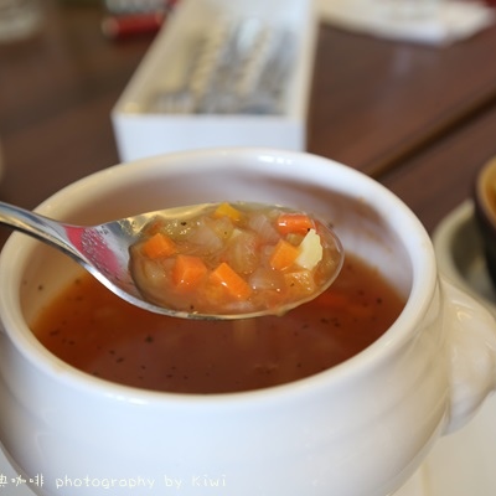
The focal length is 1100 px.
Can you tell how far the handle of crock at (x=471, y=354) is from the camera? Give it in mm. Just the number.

251

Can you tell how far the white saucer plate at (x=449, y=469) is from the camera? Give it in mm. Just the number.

270

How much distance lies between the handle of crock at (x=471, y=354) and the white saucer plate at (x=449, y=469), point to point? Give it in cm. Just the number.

3.5

